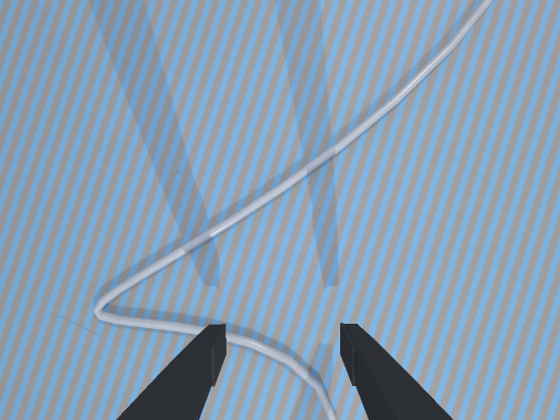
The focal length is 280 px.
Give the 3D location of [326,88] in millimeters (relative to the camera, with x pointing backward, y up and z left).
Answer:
(-177, 77, -29)

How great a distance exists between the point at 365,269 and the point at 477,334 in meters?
0.08

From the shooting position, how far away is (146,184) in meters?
0.18

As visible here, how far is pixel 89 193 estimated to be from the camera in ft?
0.58

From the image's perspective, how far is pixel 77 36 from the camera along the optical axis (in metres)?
0.18

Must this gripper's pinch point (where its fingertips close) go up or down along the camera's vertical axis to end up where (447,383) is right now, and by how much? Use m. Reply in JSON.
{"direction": "down", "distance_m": 0.037}

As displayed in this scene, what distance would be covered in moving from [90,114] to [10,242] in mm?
95

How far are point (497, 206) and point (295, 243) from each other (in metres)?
0.13

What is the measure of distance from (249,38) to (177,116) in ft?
0.22

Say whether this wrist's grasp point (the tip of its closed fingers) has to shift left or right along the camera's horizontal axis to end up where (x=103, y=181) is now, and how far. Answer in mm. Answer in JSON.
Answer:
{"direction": "left", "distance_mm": 113}

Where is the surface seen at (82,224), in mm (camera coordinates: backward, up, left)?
(-178, -9, 125)

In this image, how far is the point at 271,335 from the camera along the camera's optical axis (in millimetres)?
175

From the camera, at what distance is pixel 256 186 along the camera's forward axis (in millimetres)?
177

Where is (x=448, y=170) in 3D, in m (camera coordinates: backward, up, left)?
(-0.175, 0.025, -0.106)

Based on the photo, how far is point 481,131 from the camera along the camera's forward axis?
0.576 ft

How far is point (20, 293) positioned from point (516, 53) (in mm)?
347

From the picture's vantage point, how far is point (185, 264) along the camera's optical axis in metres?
0.18

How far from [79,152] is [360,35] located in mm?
193

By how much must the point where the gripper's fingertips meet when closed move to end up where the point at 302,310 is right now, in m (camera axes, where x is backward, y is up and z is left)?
(-0.022, 0.008, -0.012)

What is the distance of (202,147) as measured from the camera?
177 mm

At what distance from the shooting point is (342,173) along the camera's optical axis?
17.6 centimetres

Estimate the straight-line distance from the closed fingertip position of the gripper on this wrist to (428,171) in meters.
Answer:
0.13
